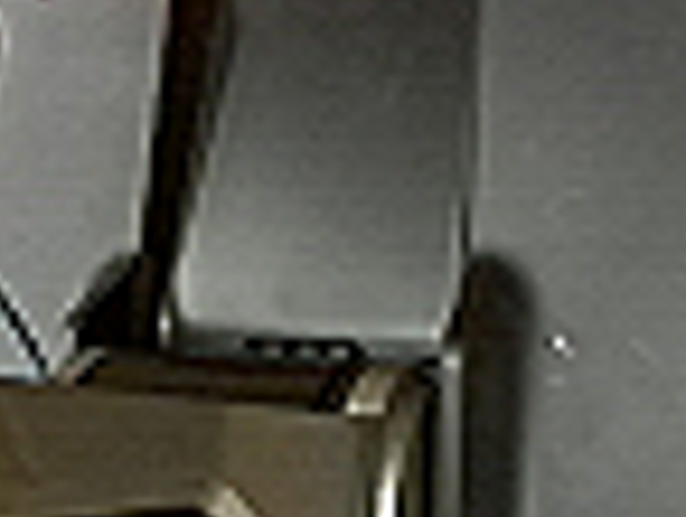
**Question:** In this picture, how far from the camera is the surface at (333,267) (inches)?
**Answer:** approx. 18.4 in

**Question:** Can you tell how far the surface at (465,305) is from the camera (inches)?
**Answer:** approx. 15.7 in

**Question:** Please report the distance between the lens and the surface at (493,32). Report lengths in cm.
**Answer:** approx. 42.8 cm

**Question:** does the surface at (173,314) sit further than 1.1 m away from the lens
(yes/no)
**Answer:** no

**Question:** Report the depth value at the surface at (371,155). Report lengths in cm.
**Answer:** approx. 47.4 cm

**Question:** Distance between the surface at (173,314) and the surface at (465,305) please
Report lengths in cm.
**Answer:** approx. 19.1 cm

